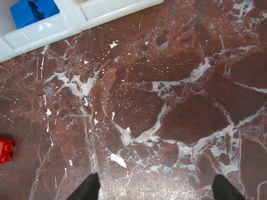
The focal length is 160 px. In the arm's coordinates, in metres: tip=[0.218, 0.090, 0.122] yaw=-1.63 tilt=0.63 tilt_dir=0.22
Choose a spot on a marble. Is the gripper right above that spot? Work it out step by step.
Marble: at (201, 96)
Going straight down, the gripper lands at: (170, 145)
Offset right in the image ≈ 0.043 m
Offset up in the image ≈ 0.060 m
Image right, in the arm's axes = (cos(yaw), sin(yaw)) = (cos(-1.63), sin(-1.63)) = (-0.059, -0.998)
Image up, in the arm's axes = (-sin(yaw), cos(yaw)) = (0.998, -0.059)
Move = offset right × image right + offset up × image up = 0.043 × (-0.059, -0.998) + 0.060 × (0.998, -0.059) = (0.057, -0.046) m
Target = tip + move = (0.218, 0.090) + (0.057, -0.046) = (0.275, 0.044) m
Distance to move = √(0.057² + (-0.046)²) = 0.073 m
Lined up (within 0.02 m)? 0.073 ≥ 0.02, so no
